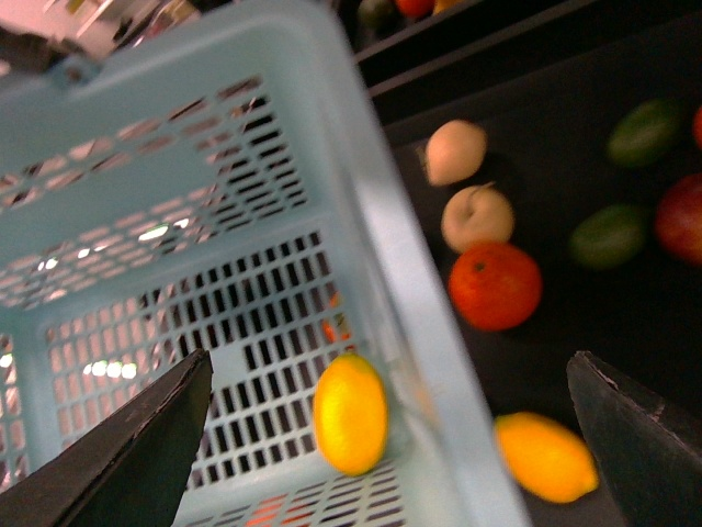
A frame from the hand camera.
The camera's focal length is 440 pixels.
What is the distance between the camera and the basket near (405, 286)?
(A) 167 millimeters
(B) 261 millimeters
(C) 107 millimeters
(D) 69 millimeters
(A)
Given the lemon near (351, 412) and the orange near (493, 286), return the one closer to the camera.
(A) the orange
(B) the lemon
(B)
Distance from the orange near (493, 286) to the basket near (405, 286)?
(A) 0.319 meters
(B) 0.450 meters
(A)
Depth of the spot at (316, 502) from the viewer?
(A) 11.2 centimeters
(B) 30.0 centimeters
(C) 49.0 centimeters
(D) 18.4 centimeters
(B)
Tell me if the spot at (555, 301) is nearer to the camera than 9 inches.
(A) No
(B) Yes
(A)
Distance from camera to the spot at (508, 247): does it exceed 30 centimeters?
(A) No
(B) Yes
(B)
